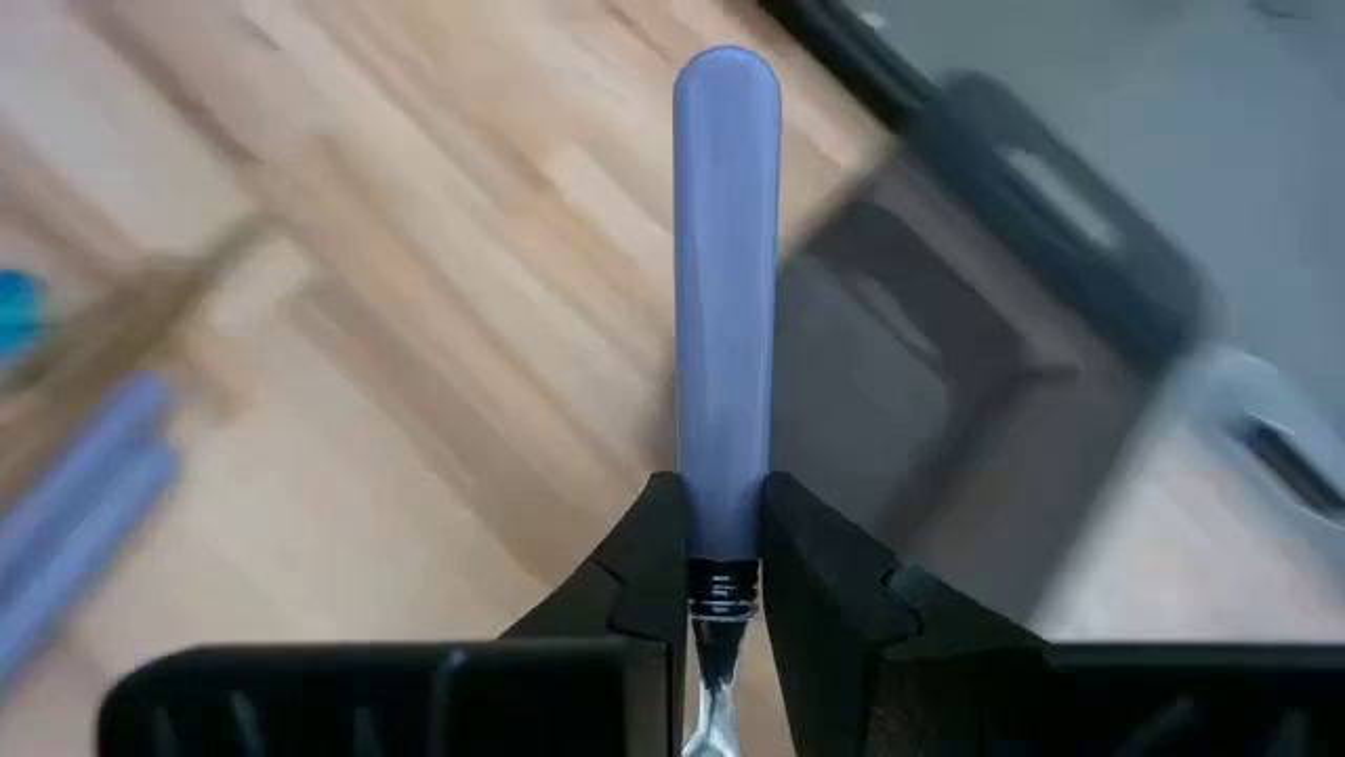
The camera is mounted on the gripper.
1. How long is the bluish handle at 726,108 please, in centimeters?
Approximately 7.5 centimeters.
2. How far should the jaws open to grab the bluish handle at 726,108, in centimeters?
Approximately 1.4 centimeters.
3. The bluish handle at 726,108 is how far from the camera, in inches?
Approximately 3.9 inches.
